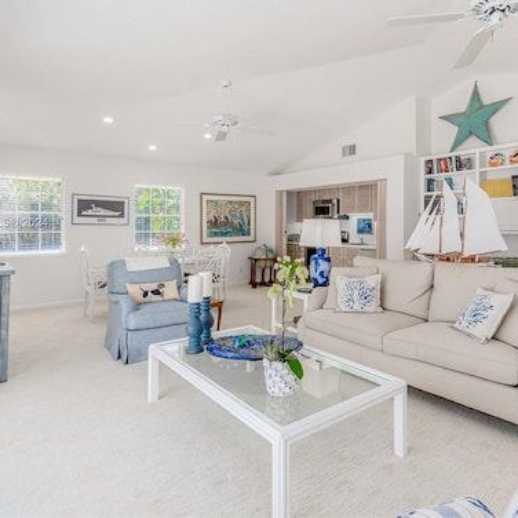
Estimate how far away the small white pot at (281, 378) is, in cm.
201.2
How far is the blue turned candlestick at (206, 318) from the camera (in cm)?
269.9
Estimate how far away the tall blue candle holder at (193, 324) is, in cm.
264.1
